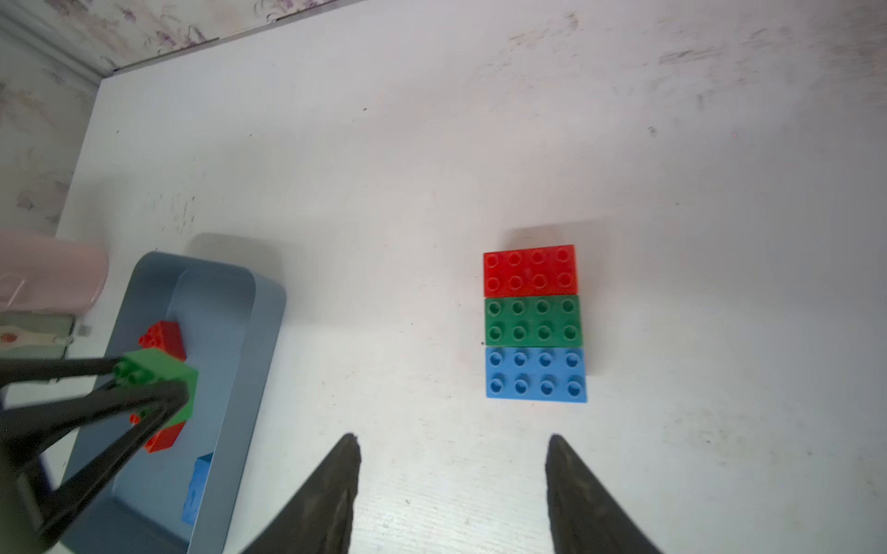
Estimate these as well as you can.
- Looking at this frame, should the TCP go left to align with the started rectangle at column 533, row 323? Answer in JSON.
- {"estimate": false}
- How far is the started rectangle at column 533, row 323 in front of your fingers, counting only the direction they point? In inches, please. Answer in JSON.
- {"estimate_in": 4.4}
